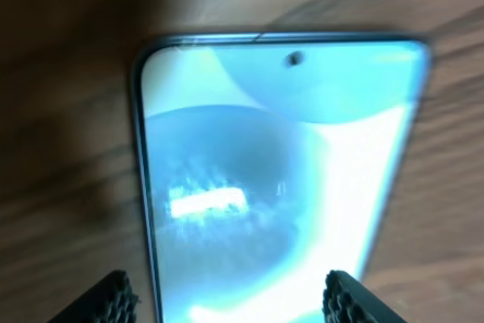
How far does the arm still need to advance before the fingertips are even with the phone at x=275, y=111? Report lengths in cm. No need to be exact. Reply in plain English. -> The approach depth from the fingertips to the phone is about 2 cm.
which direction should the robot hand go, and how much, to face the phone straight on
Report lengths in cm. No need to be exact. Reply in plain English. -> The sideways and vertical offset from the gripper's axis to the phone is 2 cm right and 4 cm up.
